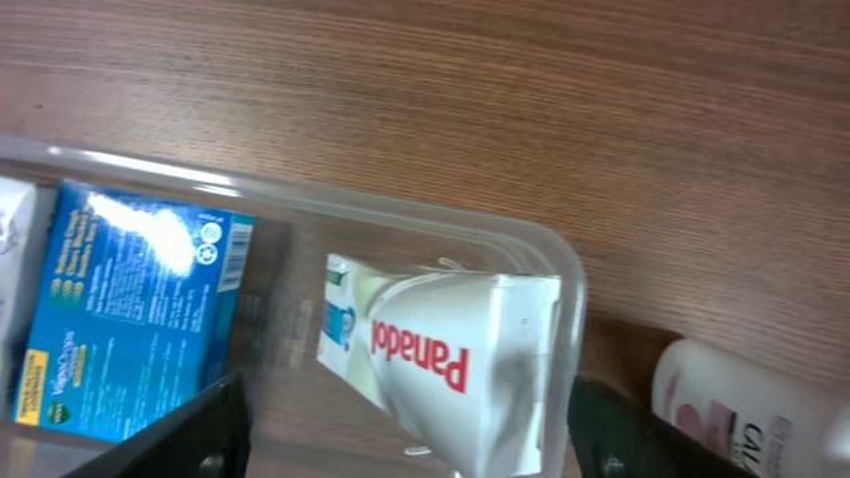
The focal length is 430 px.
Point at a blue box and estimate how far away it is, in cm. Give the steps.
Pixel: (146, 258)
Edges: (108, 439), (157, 197)
Size in the image = sqrt((157 - 108)**2 + (439 - 197)**2) = 247 px
Real size ~ 10.8 cm
Depth = focal length * real size / size in the image = 430 * 10.8 / 247 = 18.8 cm
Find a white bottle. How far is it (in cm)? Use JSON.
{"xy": [763, 417], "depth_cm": 13.6}
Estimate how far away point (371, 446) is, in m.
0.218
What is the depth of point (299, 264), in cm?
22.3
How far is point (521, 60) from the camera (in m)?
0.221
